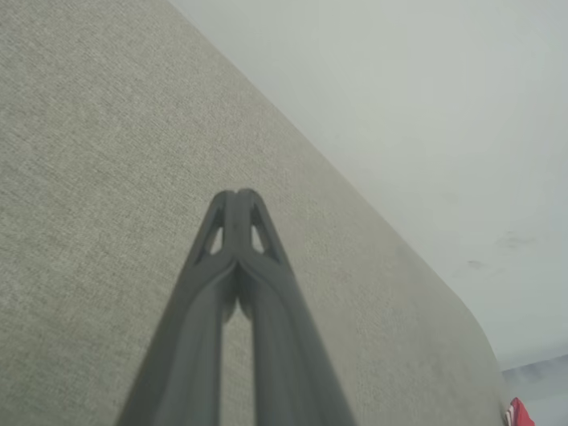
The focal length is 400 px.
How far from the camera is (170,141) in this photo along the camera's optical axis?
25.9 cm

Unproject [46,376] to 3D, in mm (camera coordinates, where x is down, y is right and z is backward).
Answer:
(62, -90, -146)

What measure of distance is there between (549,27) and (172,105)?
0.584 m

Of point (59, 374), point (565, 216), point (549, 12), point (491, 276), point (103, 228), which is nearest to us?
point (59, 374)

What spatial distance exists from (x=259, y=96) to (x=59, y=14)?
0.235 metres

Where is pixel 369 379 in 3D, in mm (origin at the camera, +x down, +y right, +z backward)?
(126, 65, -318)

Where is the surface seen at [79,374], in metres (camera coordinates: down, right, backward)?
(0.064, -0.081, -0.156)

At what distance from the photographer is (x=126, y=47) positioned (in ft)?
0.887

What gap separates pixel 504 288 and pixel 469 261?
0.137 m

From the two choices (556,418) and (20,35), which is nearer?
(20,35)

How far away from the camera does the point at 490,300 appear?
989 mm

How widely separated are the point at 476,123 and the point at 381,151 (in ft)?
0.522

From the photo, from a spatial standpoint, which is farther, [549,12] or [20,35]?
[549,12]

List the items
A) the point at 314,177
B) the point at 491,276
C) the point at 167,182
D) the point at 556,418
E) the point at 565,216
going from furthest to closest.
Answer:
1. the point at 556,418
2. the point at 491,276
3. the point at 565,216
4. the point at 314,177
5. the point at 167,182

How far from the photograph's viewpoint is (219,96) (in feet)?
1.151

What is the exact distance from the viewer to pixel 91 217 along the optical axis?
185 mm

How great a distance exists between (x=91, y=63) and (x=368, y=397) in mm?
302

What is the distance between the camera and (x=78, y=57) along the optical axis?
0.738 feet

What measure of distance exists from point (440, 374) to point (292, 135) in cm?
29.4

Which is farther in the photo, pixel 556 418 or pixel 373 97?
pixel 556 418

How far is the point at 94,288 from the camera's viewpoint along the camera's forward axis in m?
0.173

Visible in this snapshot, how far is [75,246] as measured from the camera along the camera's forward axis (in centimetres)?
17.3

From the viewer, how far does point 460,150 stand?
0.709 m
